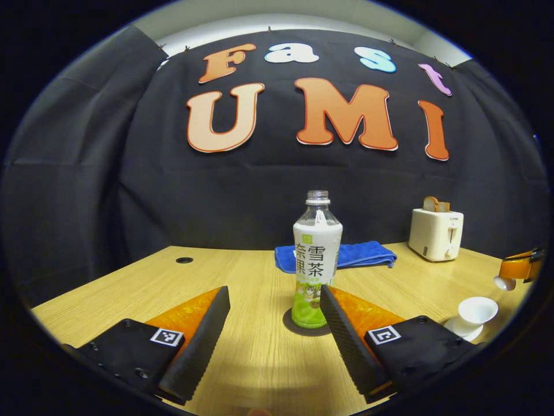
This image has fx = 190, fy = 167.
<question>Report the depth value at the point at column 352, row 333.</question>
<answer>Approximately 7.0 cm.</answer>
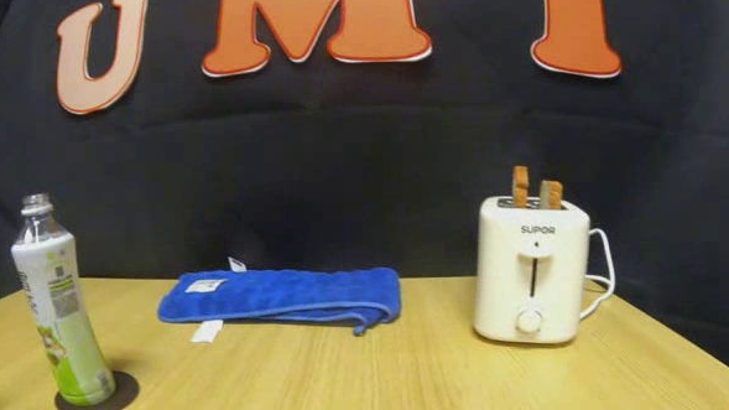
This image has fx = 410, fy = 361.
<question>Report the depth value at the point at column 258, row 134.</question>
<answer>Approximately 61.5 cm.</answer>
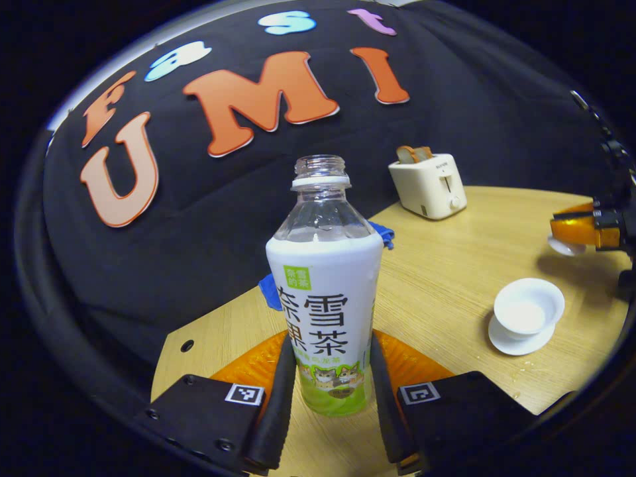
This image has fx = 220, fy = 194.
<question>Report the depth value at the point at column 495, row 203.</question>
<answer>Approximately 38.8 cm.</answer>
